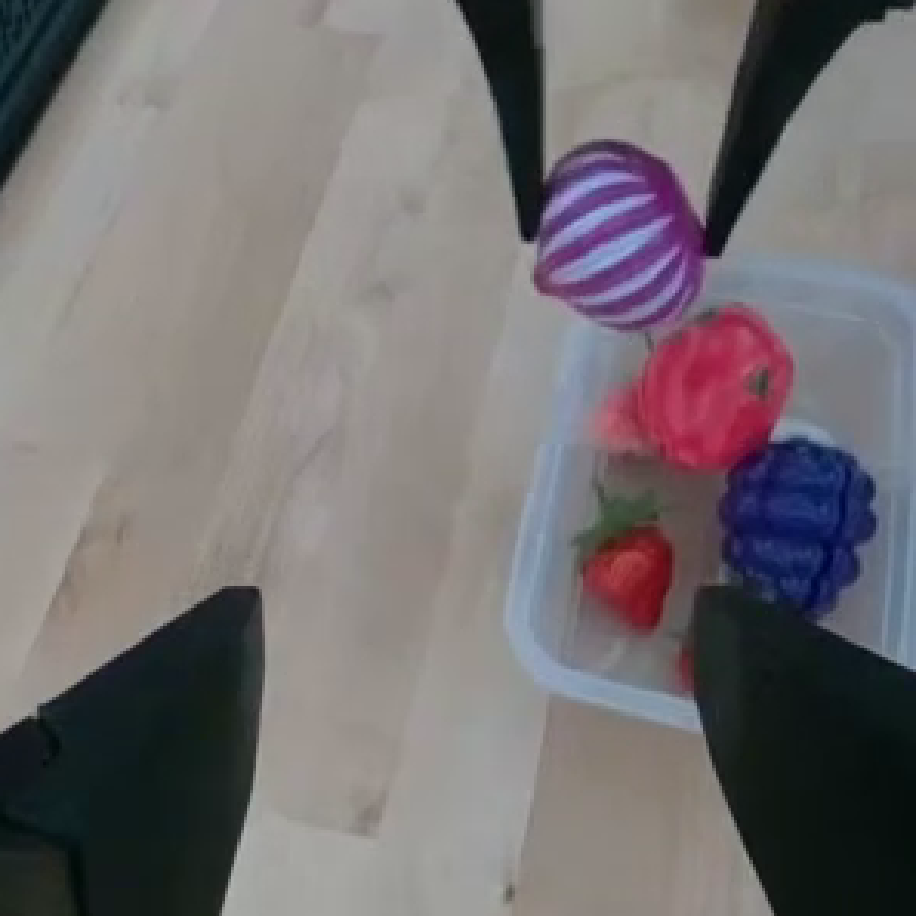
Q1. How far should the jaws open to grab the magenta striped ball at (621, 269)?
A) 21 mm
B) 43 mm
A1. B

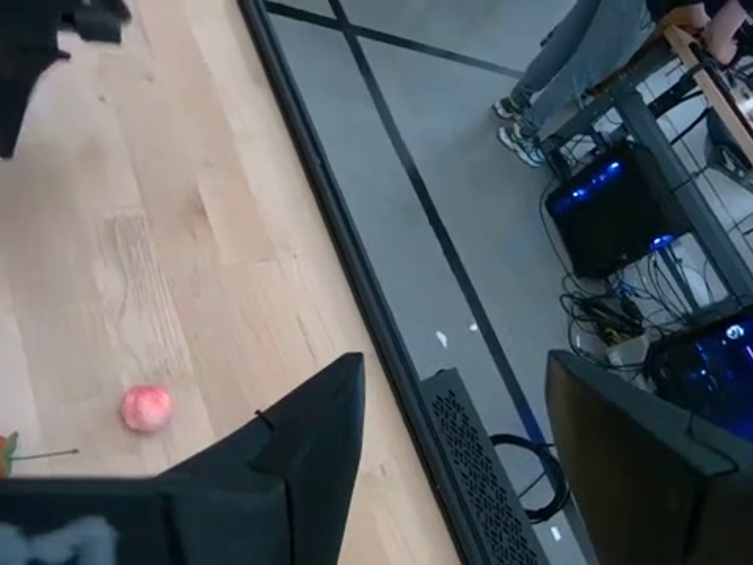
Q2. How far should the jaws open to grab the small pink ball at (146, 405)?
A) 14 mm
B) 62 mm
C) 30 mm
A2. C

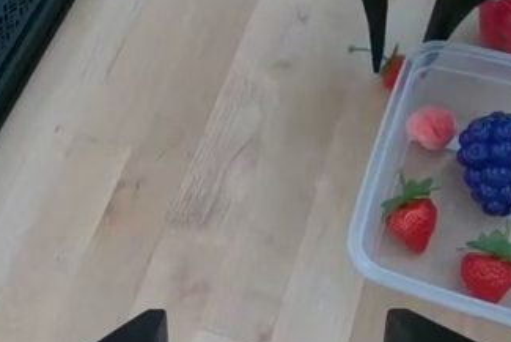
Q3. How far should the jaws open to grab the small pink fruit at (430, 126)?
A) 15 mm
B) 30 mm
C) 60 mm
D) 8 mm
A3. B

